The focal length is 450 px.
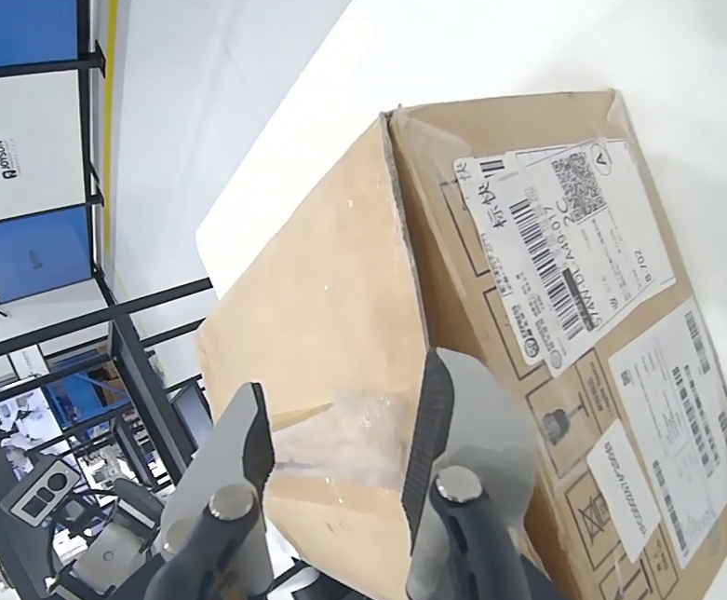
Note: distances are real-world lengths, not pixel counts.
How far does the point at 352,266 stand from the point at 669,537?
17.3cm

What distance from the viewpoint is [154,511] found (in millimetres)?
368

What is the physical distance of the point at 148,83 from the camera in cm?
189.9

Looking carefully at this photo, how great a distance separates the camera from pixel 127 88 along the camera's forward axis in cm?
208.8

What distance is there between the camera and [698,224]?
0.747 feet

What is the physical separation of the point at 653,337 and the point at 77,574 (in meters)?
0.467

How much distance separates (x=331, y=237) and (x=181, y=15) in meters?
1.730

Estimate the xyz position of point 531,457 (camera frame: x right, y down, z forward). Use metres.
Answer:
(0.035, 0.034, 0.089)

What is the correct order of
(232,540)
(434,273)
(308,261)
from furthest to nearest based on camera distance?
(308,261) > (434,273) > (232,540)

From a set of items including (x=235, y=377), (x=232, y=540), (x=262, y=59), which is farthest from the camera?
(x=262, y=59)

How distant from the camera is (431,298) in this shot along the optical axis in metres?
0.149

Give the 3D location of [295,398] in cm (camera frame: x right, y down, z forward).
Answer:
(-3.7, 5.5, 23.0)

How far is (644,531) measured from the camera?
0.541 ft

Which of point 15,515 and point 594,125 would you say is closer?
point 594,125

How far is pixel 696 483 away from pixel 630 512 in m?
0.059

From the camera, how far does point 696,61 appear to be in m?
0.211

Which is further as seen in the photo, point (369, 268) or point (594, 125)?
point (594, 125)

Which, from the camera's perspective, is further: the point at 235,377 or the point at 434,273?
the point at 235,377

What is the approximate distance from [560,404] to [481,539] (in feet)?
0.326

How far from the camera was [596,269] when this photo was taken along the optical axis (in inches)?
7.31

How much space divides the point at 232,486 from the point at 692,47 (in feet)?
0.868

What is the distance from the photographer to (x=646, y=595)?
0.157 m

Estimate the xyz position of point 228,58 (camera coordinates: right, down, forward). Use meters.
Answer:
(-0.414, -0.714, 1.432)
